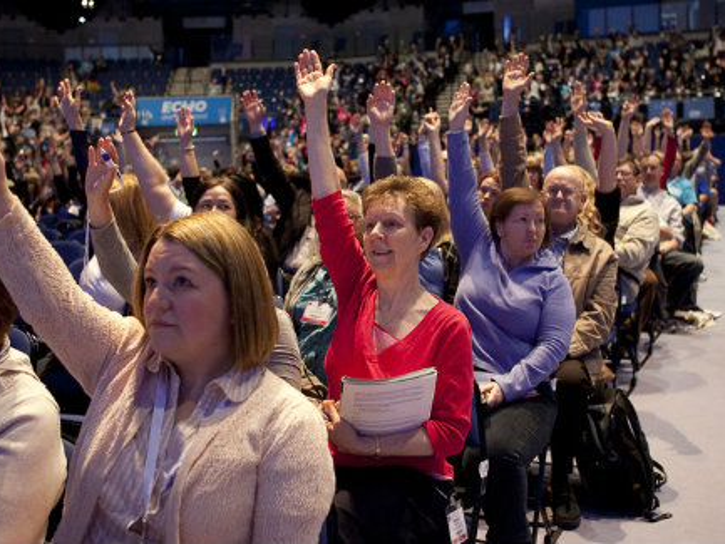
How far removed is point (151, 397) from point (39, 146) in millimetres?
16977

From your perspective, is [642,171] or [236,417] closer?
[236,417]

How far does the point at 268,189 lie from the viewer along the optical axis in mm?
4360

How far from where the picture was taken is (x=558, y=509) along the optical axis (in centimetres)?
337

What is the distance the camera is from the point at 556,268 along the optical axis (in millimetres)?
3110

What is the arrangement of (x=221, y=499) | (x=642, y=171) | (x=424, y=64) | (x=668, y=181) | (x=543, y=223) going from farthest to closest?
1. (x=424, y=64)
2. (x=668, y=181)
3. (x=642, y=171)
4. (x=543, y=223)
5. (x=221, y=499)

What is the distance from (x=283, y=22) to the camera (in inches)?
1203

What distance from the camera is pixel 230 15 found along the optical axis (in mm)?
30954

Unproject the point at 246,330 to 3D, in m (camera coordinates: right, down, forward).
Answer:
(-0.21, 0.11, 1.51)

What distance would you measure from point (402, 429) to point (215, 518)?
751 millimetres

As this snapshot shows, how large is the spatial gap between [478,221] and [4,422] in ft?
7.07

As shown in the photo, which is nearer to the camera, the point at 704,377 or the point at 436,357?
the point at 436,357

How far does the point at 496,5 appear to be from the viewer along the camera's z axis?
2938 cm

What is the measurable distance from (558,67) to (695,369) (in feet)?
55.6

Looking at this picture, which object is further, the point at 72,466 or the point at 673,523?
the point at 673,523

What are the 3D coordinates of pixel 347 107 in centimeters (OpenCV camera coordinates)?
(-43, -473, 2390)

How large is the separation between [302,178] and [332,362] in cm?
264

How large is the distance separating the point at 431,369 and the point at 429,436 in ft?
0.70

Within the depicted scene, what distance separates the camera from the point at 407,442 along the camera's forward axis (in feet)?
6.86

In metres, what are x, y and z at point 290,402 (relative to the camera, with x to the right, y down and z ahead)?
(-0.13, 0.24, 1.51)

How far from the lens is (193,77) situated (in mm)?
28968

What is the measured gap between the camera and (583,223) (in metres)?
3.74

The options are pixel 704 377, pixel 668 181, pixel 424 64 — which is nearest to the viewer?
pixel 704 377
